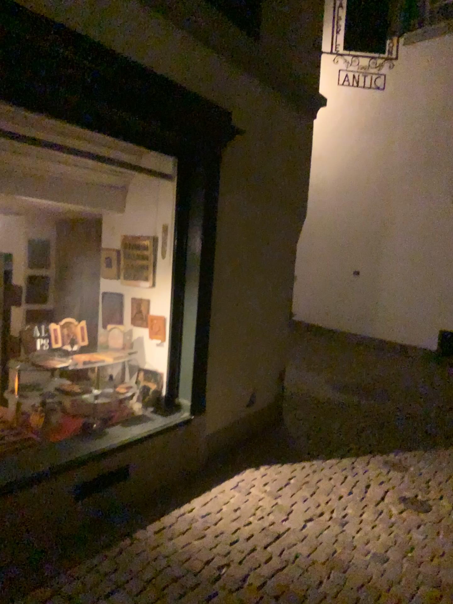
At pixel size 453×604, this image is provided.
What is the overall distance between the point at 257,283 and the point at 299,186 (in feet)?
3.33

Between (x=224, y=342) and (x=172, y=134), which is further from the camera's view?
(x=224, y=342)

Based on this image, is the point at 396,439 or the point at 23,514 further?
the point at 396,439

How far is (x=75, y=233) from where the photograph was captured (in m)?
4.74

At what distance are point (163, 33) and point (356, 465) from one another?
3273 millimetres

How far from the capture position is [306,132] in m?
4.55

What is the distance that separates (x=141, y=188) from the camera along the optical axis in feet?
11.8

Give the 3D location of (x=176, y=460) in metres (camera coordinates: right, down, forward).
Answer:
(-0.32, 1.10, 3.37)

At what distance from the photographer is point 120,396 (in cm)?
351

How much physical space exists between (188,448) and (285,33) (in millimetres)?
3240

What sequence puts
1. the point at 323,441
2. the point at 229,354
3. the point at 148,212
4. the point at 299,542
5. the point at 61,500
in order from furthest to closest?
1. the point at 323,441
2. the point at 229,354
3. the point at 148,212
4. the point at 299,542
5. the point at 61,500

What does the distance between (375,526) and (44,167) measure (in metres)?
2.85

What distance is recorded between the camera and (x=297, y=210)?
4438mm

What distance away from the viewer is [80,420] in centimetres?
313

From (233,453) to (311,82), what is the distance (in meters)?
3.20

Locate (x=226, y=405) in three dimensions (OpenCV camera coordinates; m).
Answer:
(0.01, 0.85, 3.91)

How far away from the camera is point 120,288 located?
3.69 metres

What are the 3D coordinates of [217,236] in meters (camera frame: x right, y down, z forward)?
(-0.06, -0.42, 3.56)

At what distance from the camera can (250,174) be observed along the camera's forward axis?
389cm

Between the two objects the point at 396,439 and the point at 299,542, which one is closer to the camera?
the point at 299,542

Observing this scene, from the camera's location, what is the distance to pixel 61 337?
3.32 meters

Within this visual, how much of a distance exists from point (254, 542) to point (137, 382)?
138 centimetres

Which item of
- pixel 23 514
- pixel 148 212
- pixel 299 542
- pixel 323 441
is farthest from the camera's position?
pixel 323 441
